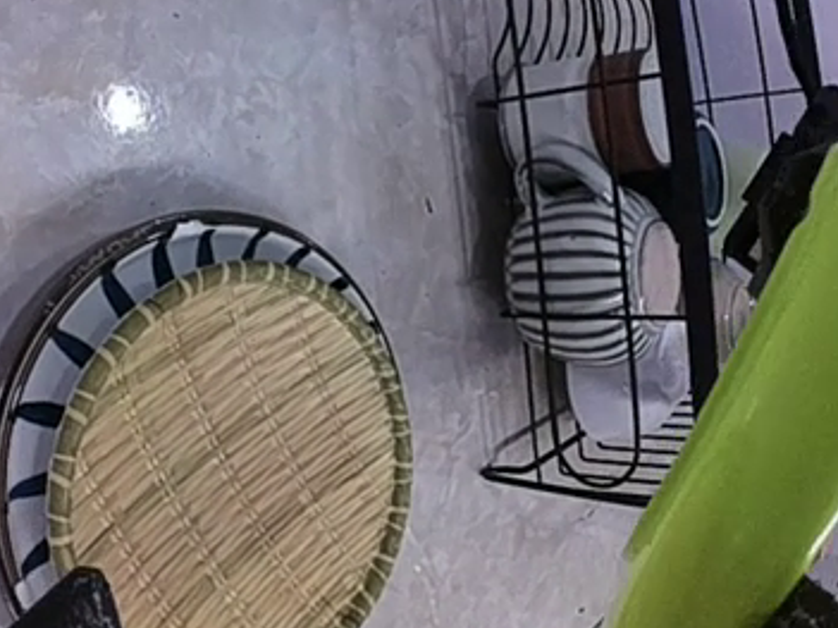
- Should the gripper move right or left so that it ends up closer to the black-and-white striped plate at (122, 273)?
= left
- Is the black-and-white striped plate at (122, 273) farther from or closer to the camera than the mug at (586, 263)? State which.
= closer
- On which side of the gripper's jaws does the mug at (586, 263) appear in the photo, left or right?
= right
